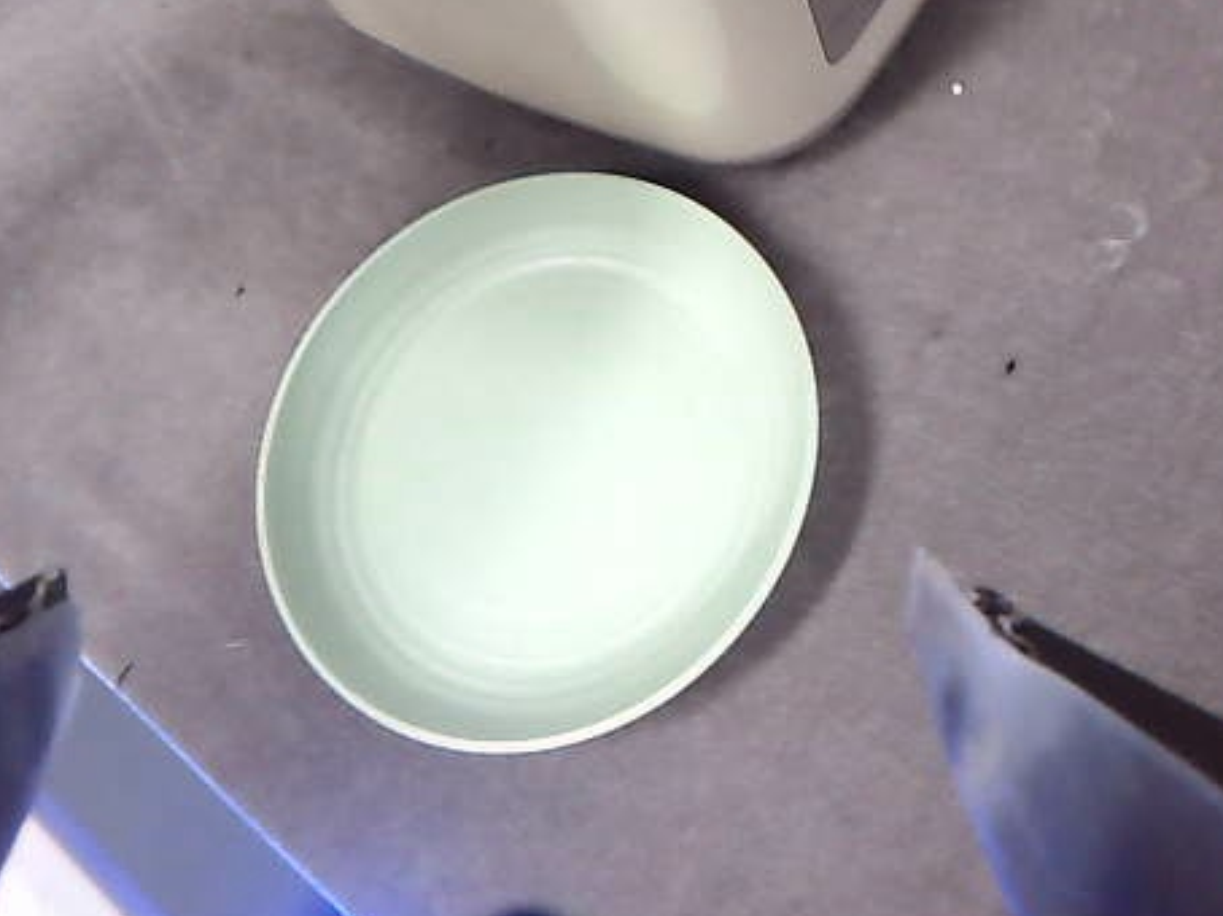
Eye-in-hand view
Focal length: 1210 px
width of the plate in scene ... 7.7 inches.
